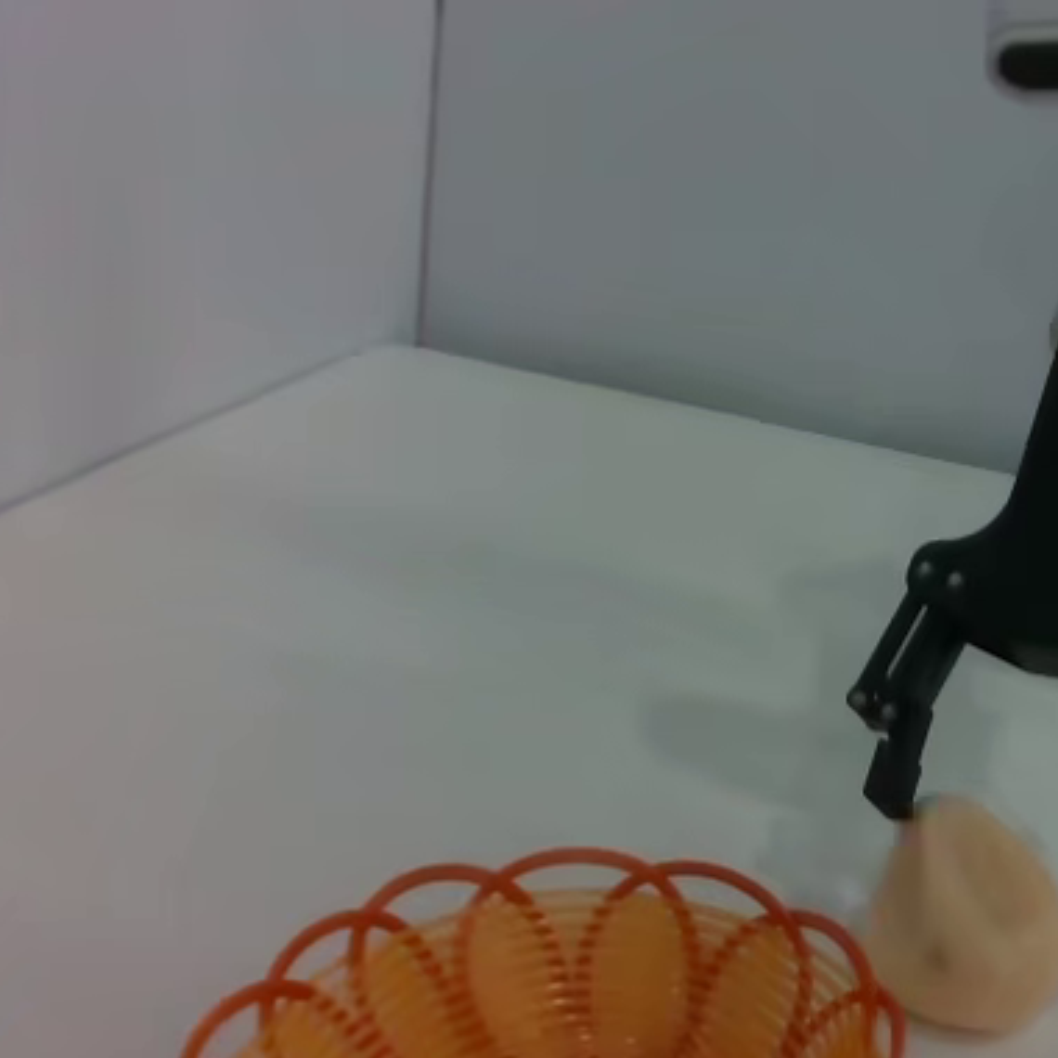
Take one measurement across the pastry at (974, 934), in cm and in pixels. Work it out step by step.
Real size: about 6.0 cm
Opposite edges: (889, 849), (1047, 1006)
Size in the image = sqrt((1047 - 889)^2 + (1006 - 849)^2) = 223 px
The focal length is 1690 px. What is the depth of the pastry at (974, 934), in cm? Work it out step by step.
Distance = focal length * real size / size in the image = 1690 * 6.0 / 223 = 45.5 cm
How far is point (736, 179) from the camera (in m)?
0.89
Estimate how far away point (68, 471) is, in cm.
68.7
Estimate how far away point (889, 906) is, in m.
0.47
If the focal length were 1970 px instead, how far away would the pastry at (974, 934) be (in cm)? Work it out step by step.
Distance = focal length * real size / size in the image = 1970 * 6.0 / 223 = 53.0 cm
